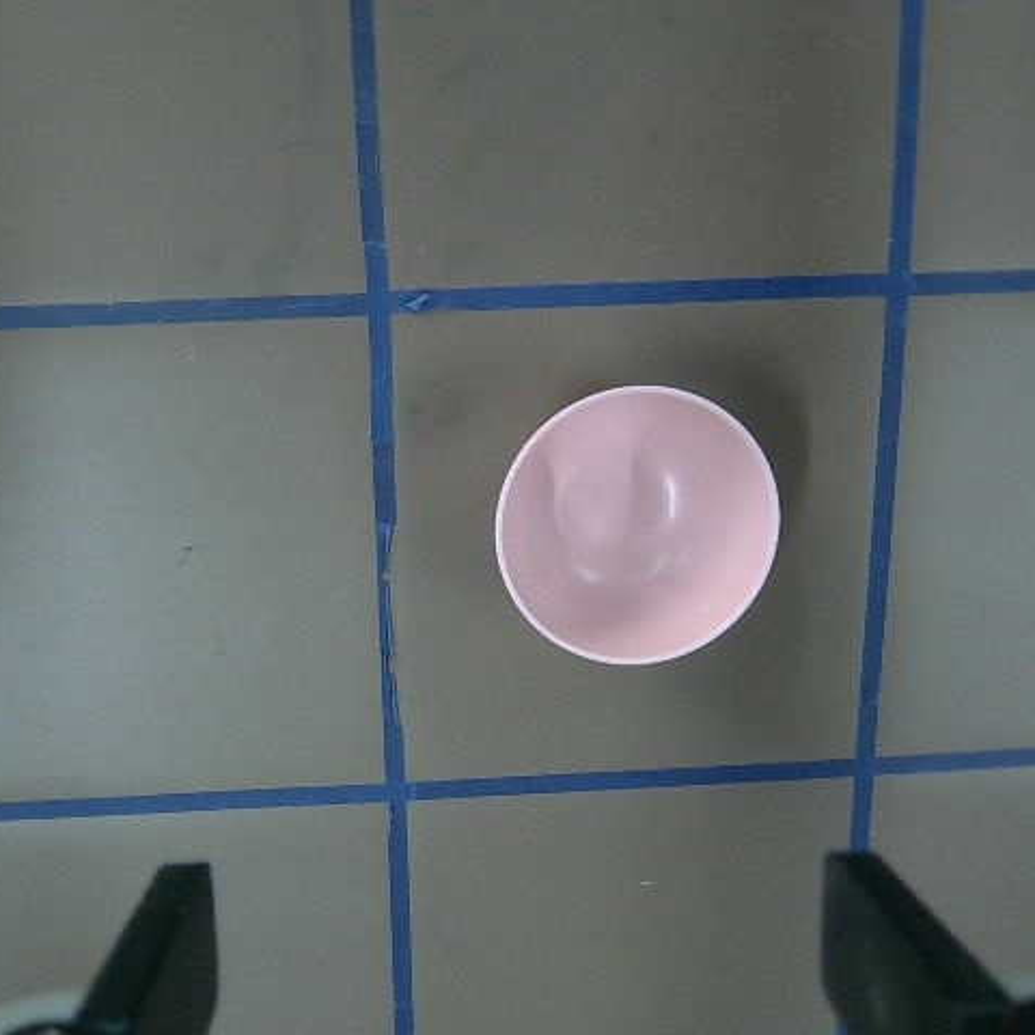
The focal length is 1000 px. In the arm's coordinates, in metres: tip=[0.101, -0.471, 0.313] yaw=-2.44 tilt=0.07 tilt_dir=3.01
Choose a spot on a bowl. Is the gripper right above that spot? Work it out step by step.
Bowl: pixel (637, 512)
Spot straight below the gripper: (438, 543)
Offset right in the image ~ 0.093 m
Offset up in the image ~ 0.012 m
Image right, in the arm's axes = (cos(yaw), sin(yaw)) = (cos(-2.44), sin(-2.44)) = (-0.764, -0.645)
Image up, in the arm's axes = (-sin(yaw), cos(yaw)) = (0.645, -0.764)
Move = offset right * image right + offset up * image up = 0.093 * (-0.764, -0.645) + 0.012 * (0.645, -0.764) = (-0.063, -0.069) m
New position = tip + move = (0.101, -0.471) + (-0.063, -0.069) = (0.038, -0.540) m
Distance to move = sqrt((-0.063)**2 + (-0.069)**2) = 0.093 m
Lined up (within 0.02 m)? 0.093 >= 0.02, so no
